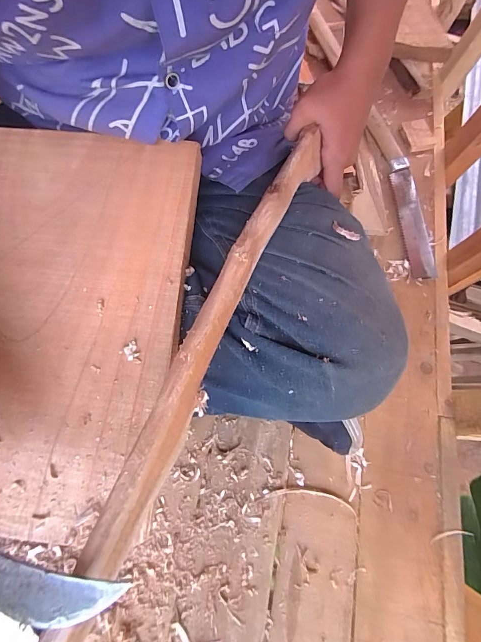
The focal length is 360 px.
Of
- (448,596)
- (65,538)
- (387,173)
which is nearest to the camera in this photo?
(65,538)

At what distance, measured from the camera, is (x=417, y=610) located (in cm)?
40.6

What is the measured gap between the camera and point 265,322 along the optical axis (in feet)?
0.875

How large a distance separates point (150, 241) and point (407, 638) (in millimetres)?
453

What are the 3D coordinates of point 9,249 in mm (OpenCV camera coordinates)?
(-198, -64, 285)

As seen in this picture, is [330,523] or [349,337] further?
[330,523]

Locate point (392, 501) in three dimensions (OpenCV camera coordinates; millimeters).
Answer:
(165, 192, 434)

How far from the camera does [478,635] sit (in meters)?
0.388

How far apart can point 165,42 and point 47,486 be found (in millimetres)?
322

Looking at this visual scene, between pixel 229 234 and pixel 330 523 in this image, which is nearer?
pixel 229 234

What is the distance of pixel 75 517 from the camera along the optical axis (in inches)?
10.82

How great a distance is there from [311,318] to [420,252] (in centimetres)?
35.9

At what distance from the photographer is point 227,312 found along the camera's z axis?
246 millimetres

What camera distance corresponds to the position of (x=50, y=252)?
0.935 ft

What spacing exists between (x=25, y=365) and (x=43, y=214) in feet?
0.416

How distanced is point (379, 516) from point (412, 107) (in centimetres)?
64.7

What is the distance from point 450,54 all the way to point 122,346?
73.8 centimetres

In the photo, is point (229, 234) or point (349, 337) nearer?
point (349, 337)

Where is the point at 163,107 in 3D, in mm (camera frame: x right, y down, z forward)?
(-63, -174, 263)

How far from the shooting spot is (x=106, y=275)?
0.284m

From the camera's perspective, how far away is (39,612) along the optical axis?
0.177 m

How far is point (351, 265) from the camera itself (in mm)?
284

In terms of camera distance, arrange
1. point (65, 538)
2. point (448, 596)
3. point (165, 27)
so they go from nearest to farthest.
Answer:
point (165, 27) → point (65, 538) → point (448, 596)
